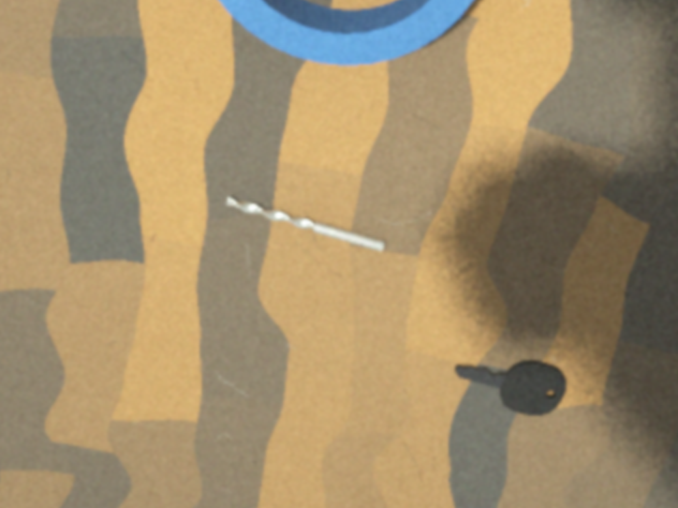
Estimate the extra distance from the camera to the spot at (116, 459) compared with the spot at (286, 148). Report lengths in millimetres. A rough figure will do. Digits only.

87

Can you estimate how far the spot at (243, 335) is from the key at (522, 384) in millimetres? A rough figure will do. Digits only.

119

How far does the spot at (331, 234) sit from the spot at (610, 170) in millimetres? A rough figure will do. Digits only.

109

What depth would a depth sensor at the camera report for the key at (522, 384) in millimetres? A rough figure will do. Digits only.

454

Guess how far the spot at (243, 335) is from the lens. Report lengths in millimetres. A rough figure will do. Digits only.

452

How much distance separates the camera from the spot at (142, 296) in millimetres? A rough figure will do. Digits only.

445

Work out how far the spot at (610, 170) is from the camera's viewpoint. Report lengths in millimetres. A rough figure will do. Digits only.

401

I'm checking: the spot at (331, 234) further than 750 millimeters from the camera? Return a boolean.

False

